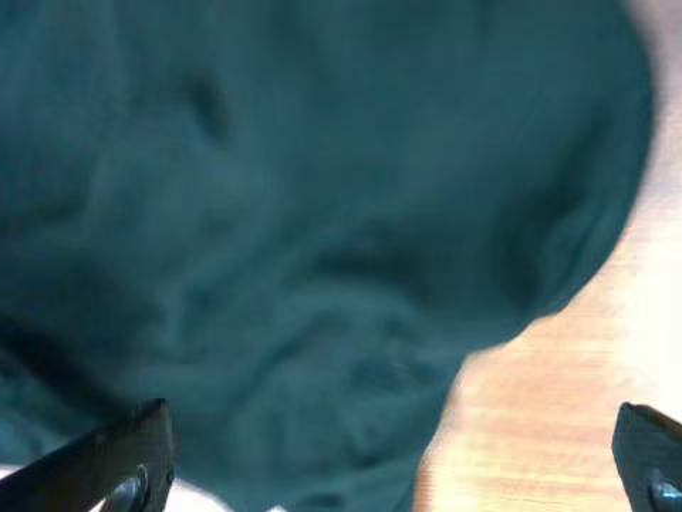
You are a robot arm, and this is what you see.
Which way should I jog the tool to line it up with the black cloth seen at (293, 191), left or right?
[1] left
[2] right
1
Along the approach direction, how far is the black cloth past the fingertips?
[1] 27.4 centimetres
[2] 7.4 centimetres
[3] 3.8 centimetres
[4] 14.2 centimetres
4
